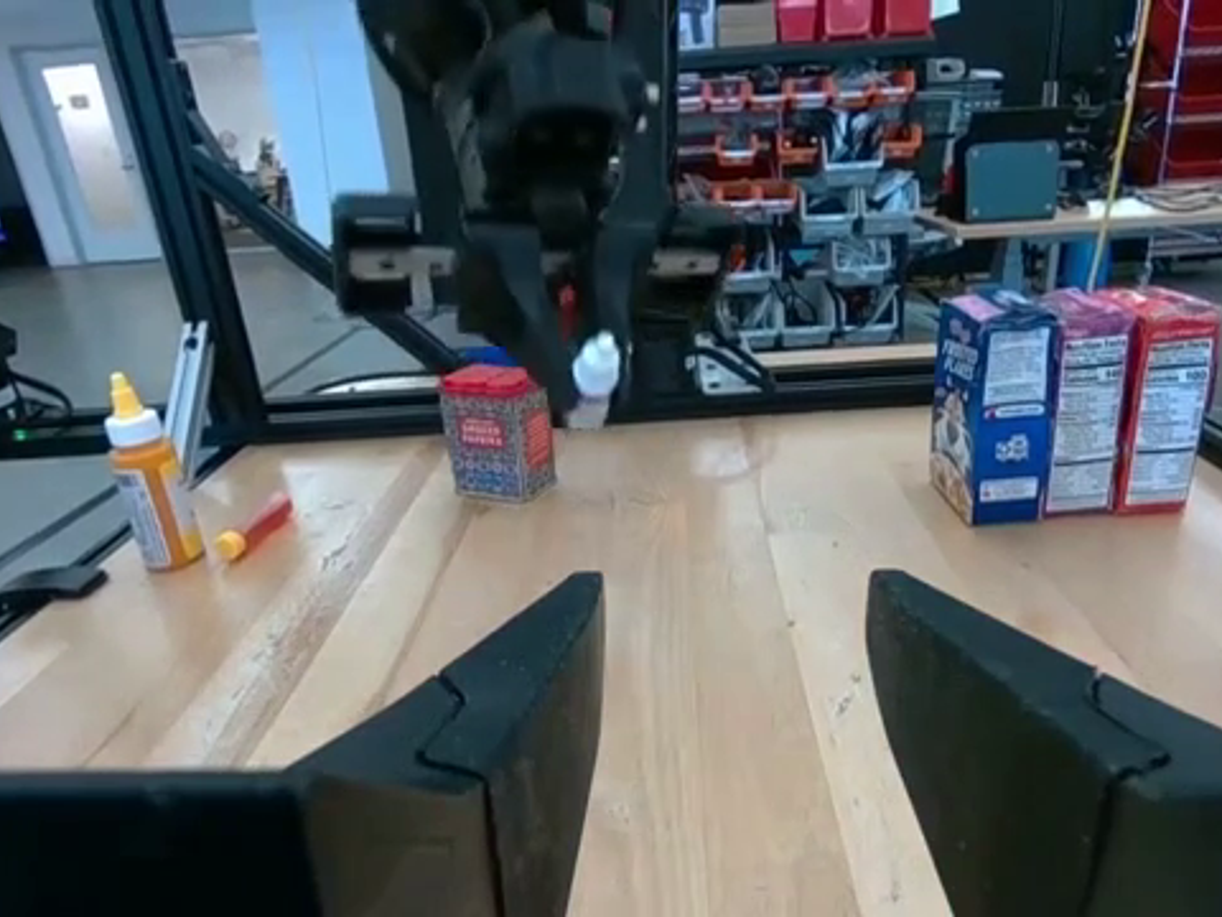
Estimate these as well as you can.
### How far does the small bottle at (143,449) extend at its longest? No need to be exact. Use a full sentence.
The real-world length of the small bottle at (143,449) comes to approximately 0.12 metres.

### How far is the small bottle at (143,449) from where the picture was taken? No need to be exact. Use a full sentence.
The range from the camera to the small bottle at (143,449) is 0.47 metres.

